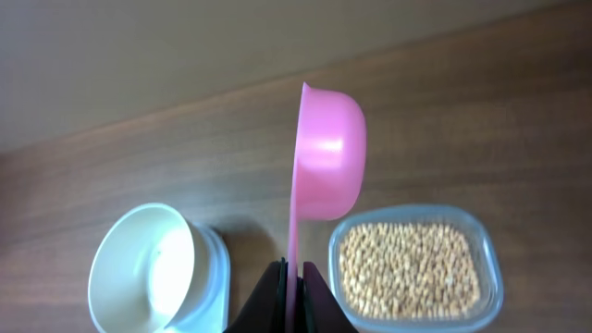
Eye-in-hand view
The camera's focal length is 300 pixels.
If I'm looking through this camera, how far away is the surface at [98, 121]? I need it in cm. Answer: approximately 67.9 centimetres
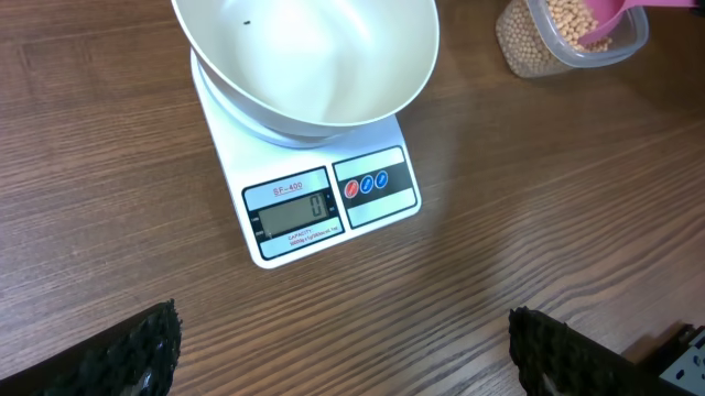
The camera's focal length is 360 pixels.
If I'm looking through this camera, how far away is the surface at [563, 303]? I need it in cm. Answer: approximately 37.4 centimetres
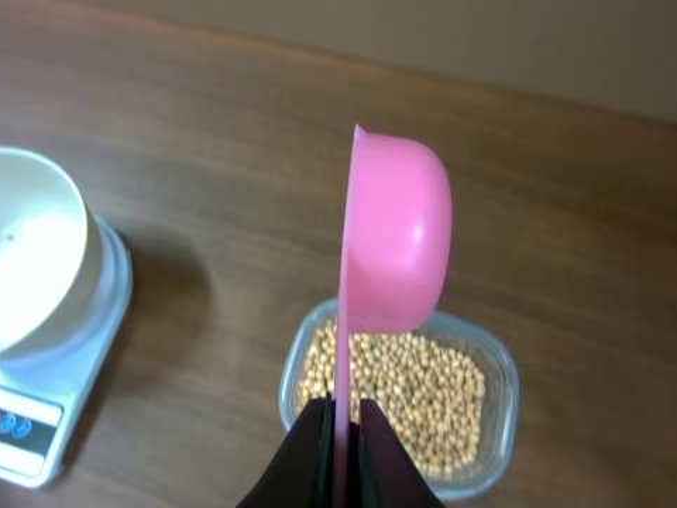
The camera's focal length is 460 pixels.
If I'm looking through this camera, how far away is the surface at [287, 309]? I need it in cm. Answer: approximately 40.9 centimetres
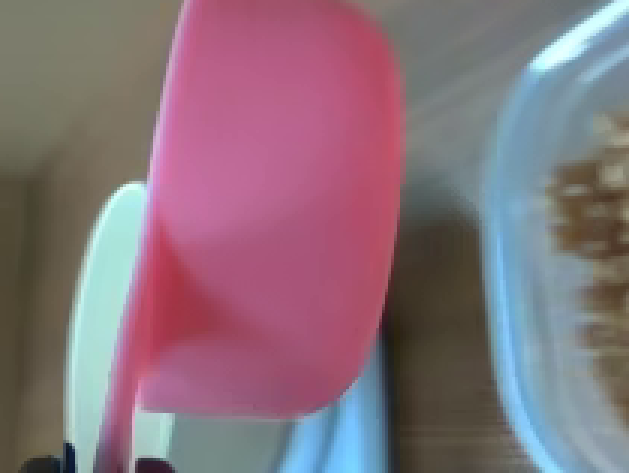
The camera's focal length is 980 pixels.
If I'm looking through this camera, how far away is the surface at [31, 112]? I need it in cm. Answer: approximately 102.5 centimetres
